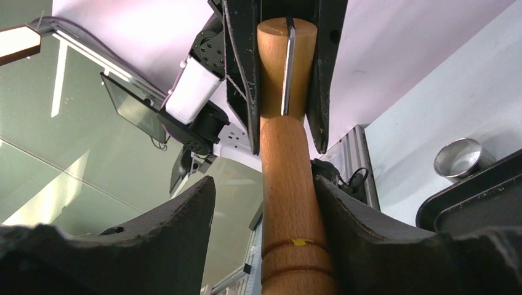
If the left and right halves of the photo were swapped, would the part of the black tray @ (479, 203) end up in the left half? Yes
Would swinging the camera right bring the black tray @ (479, 203) closer to the middle of the image? Yes
